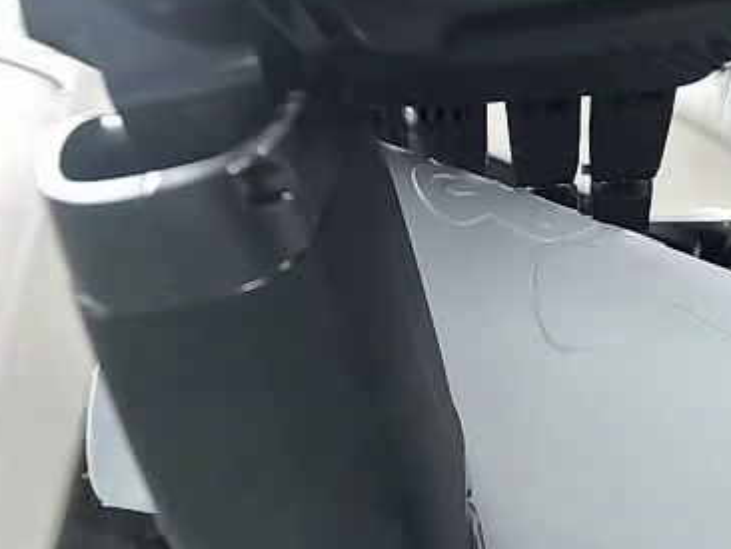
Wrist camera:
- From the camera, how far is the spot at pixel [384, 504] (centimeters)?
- Roughly 7.6 centimeters
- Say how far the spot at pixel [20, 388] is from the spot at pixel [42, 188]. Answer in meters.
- Roughly 0.267 meters
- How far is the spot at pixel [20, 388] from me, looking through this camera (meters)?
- Roughly 0.295 meters
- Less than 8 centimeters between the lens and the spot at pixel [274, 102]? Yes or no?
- Yes
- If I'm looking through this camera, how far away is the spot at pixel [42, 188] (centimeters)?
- Roughly 6.3 centimeters
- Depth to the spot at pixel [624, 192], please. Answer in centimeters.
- Roughly 13.2 centimeters
